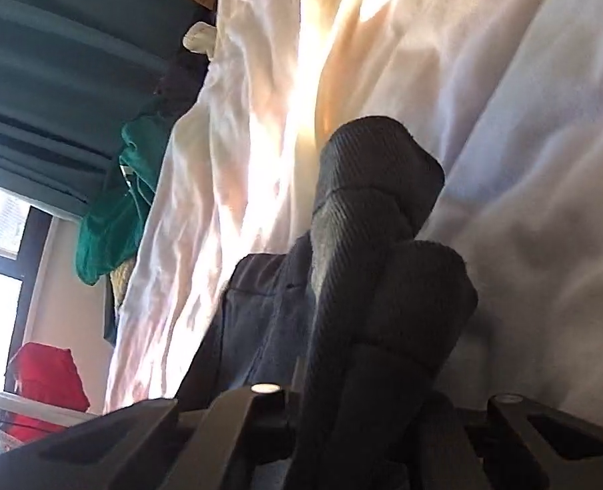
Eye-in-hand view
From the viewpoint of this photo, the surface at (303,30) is 0.4 m away.
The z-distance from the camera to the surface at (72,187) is 1.5 m.
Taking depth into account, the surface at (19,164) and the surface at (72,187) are 0.2 m apart.
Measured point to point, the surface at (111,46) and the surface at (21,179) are 0.5 m apart.
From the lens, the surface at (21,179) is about 1.5 m away.
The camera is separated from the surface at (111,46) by 1.5 m.
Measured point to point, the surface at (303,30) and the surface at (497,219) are 0.3 m apart.
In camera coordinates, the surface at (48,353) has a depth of 1.3 m.
